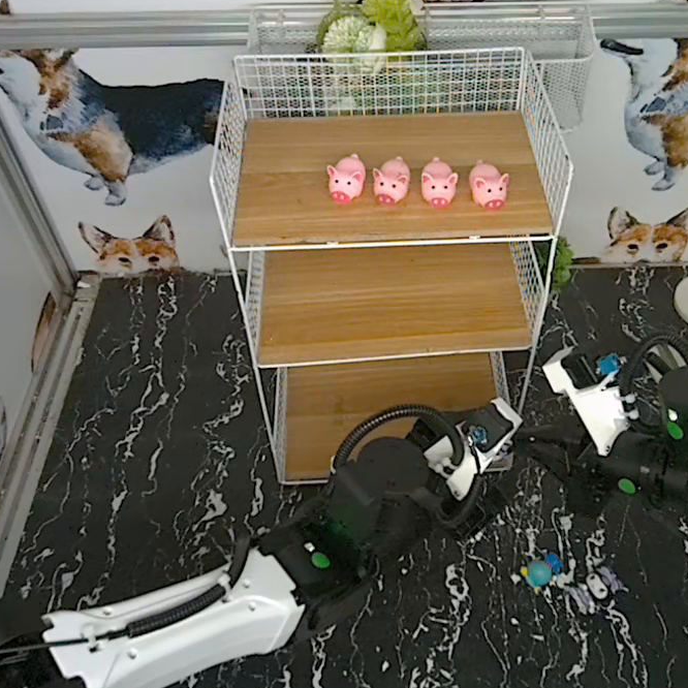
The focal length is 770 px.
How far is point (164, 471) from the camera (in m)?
1.017
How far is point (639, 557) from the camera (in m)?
0.933
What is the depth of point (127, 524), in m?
0.965
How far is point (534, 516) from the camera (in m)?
0.968
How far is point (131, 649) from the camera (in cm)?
47.5
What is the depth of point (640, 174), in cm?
115.1
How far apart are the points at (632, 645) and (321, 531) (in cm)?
43.8
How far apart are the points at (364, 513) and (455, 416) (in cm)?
19.6
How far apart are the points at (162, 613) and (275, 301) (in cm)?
43.4
